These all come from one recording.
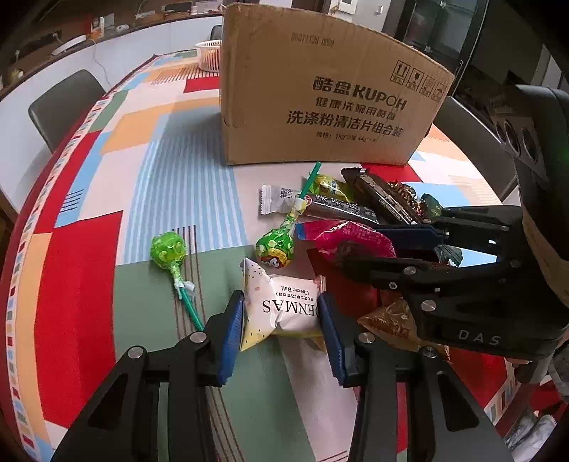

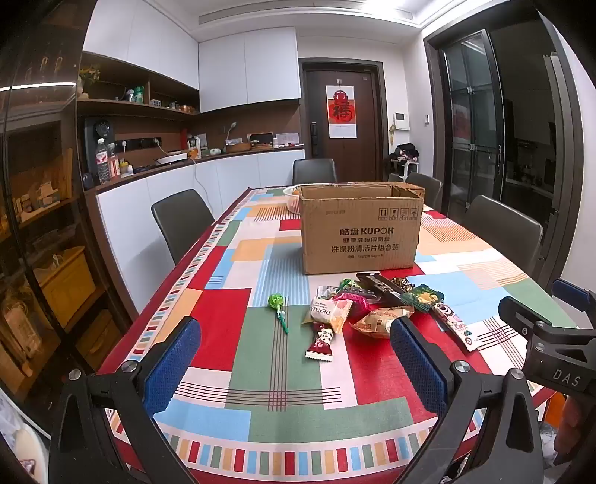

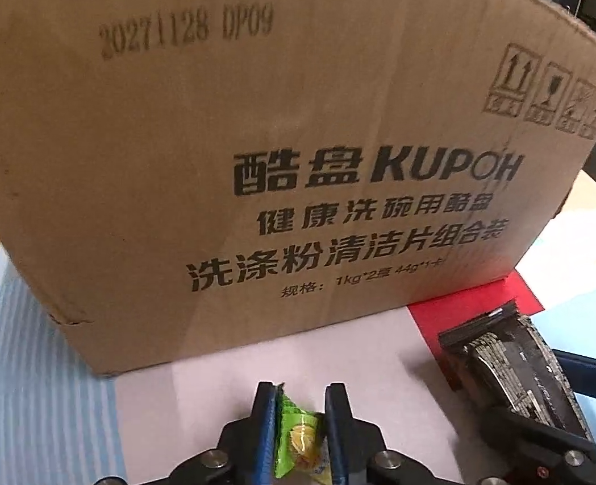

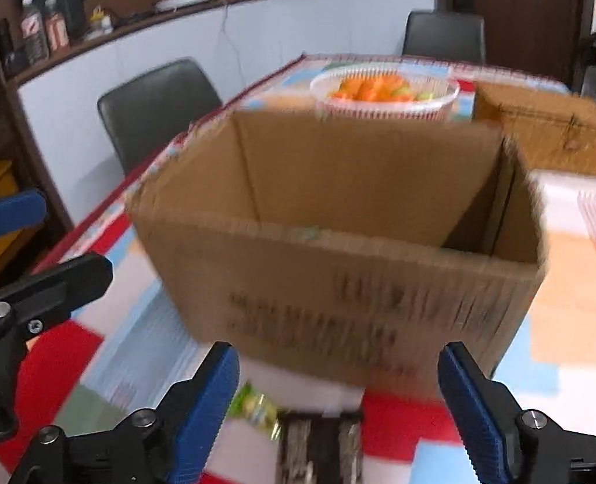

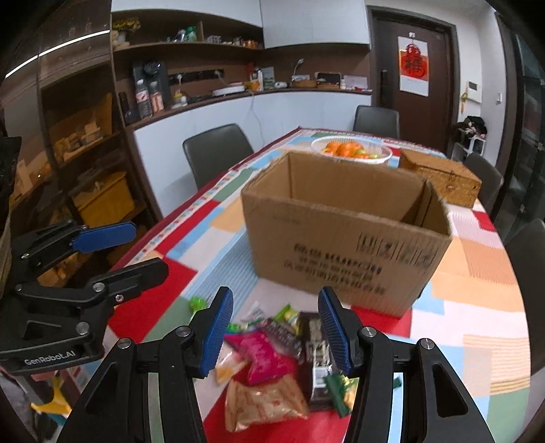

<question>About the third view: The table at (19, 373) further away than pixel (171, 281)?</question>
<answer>yep</answer>
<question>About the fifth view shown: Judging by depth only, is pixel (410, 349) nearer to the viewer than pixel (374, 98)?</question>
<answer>yep</answer>
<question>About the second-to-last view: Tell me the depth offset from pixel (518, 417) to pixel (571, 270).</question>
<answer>23.0 cm</answer>
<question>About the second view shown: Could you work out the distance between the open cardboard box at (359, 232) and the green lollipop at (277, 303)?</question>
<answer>19.2 cm</answer>
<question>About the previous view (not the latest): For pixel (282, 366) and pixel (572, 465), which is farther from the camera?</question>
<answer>pixel (282, 366)</answer>
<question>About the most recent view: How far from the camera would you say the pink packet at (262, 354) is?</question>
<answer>19.9 cm</answer>
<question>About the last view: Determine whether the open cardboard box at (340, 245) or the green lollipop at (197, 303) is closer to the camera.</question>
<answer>the open cardboard box</answer>
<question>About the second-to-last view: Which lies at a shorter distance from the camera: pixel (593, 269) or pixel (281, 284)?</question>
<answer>pixel (281, 284)</answer>
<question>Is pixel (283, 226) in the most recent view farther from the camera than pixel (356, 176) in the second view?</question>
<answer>nope</answer>
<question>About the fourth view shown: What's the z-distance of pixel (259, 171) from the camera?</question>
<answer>32.9 cm</answer>
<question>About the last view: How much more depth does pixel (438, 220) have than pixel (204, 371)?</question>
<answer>12.4 cm</answer>
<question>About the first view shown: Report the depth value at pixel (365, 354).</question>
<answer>7.0 cm</answer>
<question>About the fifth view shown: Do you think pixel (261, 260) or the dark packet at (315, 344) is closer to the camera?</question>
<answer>the dark packet at (315, 344)</answer>
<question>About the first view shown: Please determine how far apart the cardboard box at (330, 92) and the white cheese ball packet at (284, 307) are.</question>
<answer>16.5 cm</answer>
